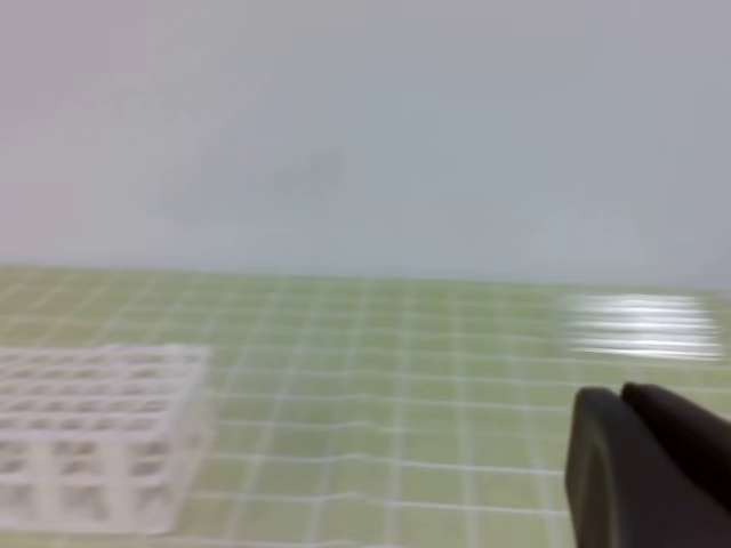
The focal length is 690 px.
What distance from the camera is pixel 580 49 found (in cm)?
65.5

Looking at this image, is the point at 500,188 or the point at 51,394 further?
the point at 500,188

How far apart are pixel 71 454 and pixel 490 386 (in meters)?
0.31

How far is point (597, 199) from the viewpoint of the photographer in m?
0.71

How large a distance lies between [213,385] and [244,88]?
1.074ft

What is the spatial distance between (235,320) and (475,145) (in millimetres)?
294

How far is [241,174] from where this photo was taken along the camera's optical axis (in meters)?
0.75

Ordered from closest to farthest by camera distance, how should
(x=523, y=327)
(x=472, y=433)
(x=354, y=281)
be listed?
(x=472, y=433)
(x=523, y=327)
(x=354, y=281)

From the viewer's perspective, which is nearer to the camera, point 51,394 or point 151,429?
point 151,429

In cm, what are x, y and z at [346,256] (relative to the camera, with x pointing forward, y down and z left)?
(76.2, -4.1, 0.8)

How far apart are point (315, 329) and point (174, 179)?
0.26 m

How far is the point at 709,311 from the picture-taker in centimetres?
68.7

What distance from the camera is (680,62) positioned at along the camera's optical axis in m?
0.65

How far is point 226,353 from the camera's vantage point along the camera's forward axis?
1.953 ft

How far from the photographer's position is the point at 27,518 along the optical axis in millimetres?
392

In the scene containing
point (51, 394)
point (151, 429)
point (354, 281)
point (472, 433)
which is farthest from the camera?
point (354, 281)

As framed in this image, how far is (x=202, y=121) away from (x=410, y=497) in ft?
1.58

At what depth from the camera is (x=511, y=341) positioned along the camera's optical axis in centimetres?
61.8

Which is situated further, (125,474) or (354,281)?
(354,281)

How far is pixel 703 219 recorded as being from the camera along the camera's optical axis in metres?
0.70

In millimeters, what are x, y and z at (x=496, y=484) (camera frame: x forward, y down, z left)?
(435, 119, -89)

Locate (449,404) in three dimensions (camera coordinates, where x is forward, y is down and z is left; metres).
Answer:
(0.520, 0.083, -0.072)

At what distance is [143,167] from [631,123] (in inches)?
20.02
